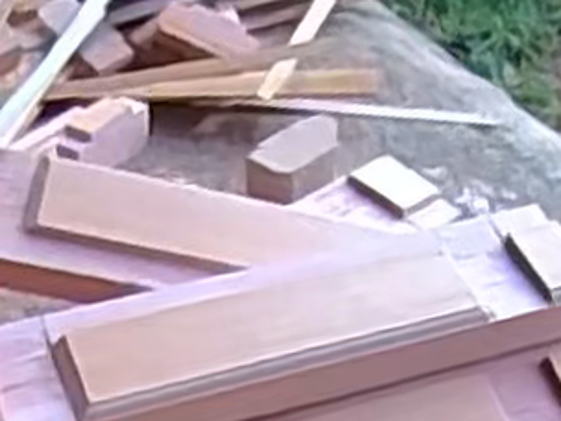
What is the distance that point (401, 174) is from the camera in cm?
126.7

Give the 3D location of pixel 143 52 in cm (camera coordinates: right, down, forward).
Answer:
(-14.9, -17.0, 144.5)

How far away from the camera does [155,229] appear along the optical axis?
105.8 cm

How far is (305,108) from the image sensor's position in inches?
56.44

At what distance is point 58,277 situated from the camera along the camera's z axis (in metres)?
1.03

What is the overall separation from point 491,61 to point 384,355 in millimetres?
898

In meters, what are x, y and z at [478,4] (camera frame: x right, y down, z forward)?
(0.282, -0.291, 1.906)

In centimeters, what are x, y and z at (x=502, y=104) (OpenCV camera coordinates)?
(25.8, -12.2, 154.9)

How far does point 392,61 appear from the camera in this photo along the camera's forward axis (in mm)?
1535

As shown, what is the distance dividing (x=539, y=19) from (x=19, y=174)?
40.64 inches

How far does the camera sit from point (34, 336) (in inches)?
37.25

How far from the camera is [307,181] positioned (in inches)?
49.21

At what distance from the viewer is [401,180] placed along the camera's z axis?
1261 millimetres

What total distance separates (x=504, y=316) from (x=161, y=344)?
0.26 m

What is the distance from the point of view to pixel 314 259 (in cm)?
102.8

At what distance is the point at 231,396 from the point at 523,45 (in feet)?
3.36
